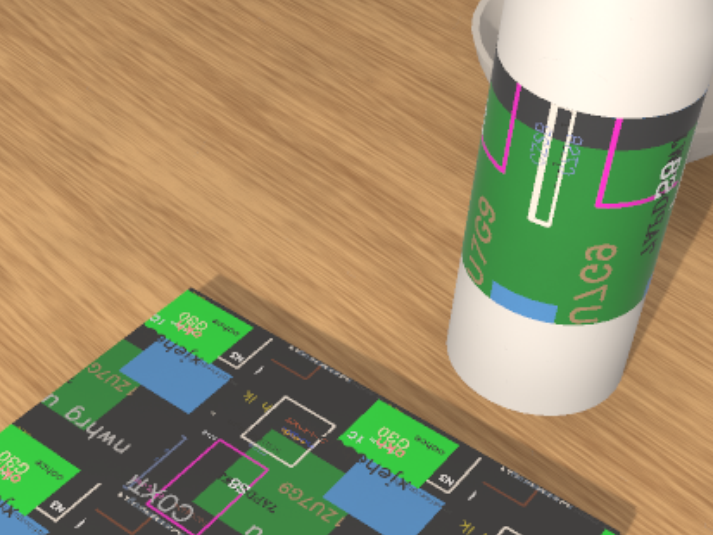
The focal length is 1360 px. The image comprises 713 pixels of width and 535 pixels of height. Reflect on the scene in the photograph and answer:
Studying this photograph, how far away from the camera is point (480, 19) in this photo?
551 mm

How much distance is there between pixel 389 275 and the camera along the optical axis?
1.597 feet

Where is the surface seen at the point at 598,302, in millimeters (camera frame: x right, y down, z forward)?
(72, 11, 409)

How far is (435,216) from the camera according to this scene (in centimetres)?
51.5

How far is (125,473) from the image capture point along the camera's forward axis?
39.2 centimetres

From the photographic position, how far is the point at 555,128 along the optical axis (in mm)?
372

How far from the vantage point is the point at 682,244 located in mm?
513

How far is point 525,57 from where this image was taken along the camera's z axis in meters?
0.37

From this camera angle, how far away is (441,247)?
0.50m

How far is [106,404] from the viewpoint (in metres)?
0.41

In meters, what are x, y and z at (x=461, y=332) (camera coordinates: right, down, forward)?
(0.034, 0.021, 0.441)

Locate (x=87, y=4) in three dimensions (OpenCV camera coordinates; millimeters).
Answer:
(-121, -118, 613)
